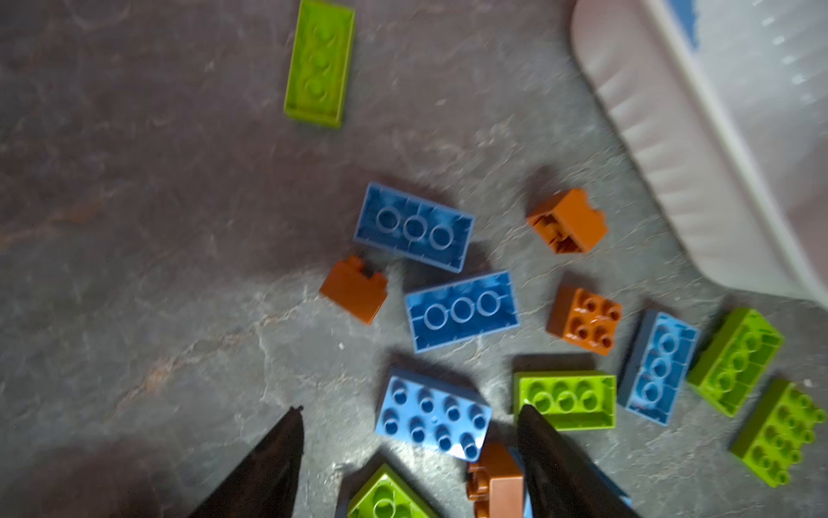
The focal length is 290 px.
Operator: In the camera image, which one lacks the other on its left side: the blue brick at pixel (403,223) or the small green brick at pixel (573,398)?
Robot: The blue brick
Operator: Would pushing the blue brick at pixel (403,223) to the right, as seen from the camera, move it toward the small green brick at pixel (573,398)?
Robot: Yes
